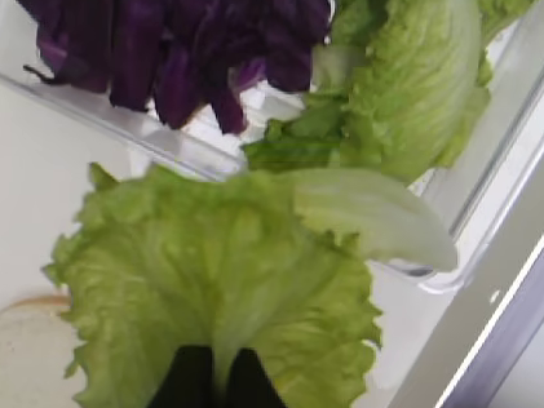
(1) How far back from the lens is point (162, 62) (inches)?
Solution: roughly 9.5 inches
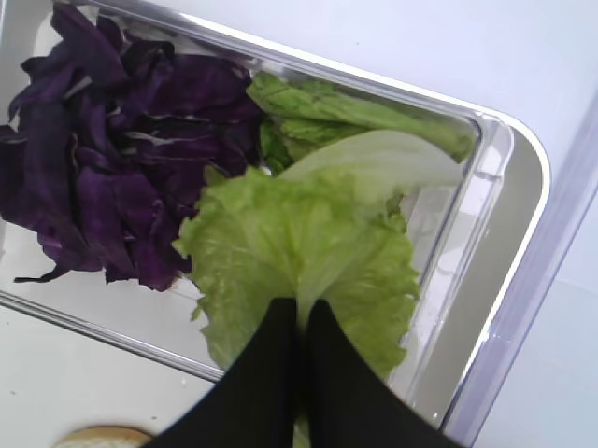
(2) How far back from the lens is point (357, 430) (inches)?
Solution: roughly 2.5 inches
